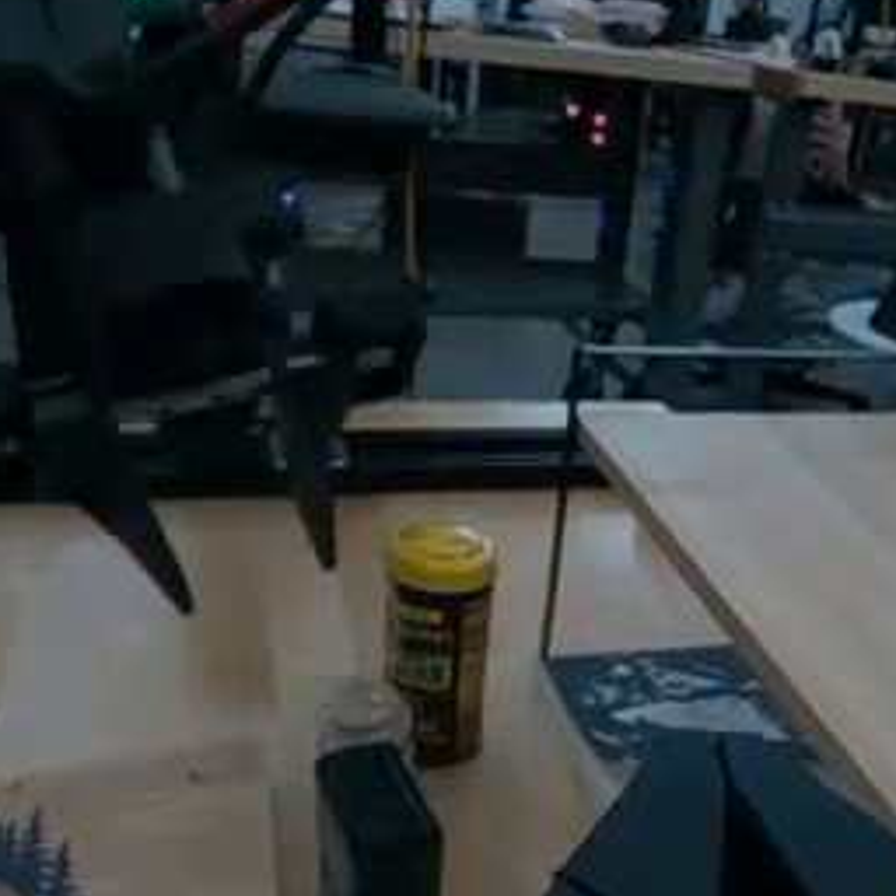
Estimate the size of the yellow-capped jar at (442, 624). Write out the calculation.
Physical span ≈ 11.6 cm
Endpoints: (442, 519), (442, 764)
Span in pixels = 764 − 519 = 245 px
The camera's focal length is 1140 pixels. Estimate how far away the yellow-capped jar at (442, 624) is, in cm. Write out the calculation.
Depth = focal length × physical span ÷ span in pixels = 1140 × 11.6 ÷ 245 = 54.0 cm
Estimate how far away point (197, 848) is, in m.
0.454
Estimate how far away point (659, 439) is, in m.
0.544
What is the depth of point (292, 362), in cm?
42.9
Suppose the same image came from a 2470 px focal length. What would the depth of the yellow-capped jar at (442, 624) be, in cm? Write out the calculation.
Depth = focal length × physical span ÷ span in pixels = 2470 × 11.6 ÷ 245 = 116.9 cm
